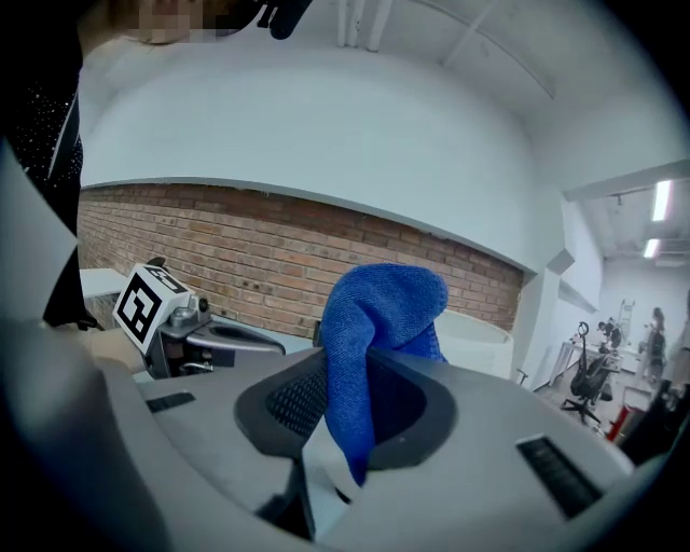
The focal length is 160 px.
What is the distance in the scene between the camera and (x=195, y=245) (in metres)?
0.711

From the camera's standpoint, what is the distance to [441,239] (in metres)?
0.858

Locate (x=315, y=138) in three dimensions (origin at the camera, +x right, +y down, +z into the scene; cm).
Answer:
(-14.8, -61.6, 63.1)

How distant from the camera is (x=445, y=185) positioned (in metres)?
0.711

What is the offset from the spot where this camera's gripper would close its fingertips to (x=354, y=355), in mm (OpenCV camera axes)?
(11, 1, -10)

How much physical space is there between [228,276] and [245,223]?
0.289m

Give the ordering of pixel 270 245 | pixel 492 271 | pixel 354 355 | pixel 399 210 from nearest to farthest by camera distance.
pixel 354 355
pixel 399 210
pixel 270 245
pixel 492 271

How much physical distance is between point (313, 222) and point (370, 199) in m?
0.298

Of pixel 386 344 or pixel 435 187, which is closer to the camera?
pixel 386 344

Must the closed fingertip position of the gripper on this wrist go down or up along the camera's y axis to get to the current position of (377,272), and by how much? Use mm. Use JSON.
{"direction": "up", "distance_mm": 52}

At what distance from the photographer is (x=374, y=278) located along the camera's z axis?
0.112 m

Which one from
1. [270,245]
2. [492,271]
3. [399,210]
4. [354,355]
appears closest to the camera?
[354,355]

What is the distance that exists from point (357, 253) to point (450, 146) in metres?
0.840

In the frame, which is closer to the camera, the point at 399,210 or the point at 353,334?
the point at 353,334

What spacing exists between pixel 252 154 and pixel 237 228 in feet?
1.212

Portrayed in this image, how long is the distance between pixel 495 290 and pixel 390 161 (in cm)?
110.6

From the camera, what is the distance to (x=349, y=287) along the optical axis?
4.34 inches

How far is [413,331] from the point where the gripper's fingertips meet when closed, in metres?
0.055

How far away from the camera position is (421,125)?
68.7cm

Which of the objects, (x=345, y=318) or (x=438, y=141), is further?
(x=438, y=141)

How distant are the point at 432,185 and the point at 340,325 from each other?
2.843ft

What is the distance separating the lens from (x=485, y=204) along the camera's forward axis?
0.747 metres

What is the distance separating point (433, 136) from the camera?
0.698 metres

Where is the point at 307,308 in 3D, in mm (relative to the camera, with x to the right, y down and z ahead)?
(-196, 190, 790)

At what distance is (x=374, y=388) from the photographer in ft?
0.299

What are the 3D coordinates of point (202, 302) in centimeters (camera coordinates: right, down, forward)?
(-18.1, 4.0, 16.3)

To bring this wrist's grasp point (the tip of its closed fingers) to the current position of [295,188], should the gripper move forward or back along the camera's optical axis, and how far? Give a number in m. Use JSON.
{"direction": "forward", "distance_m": 0.526}
